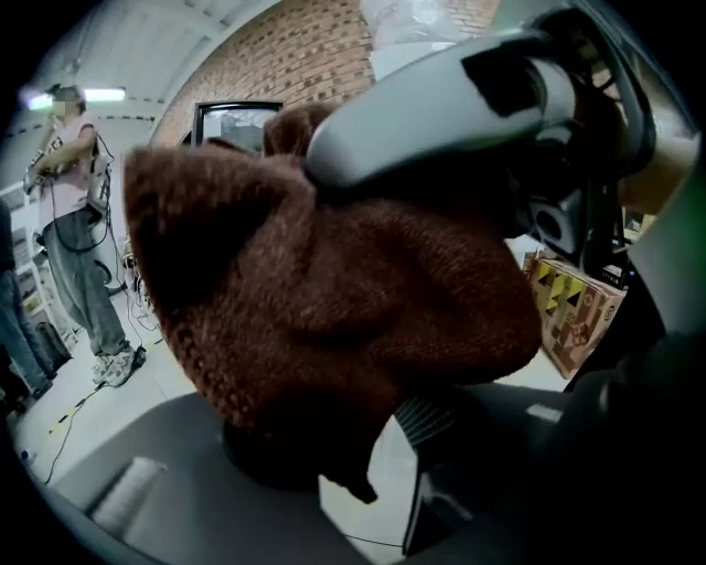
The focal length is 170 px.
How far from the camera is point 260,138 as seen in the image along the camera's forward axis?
0.495 m
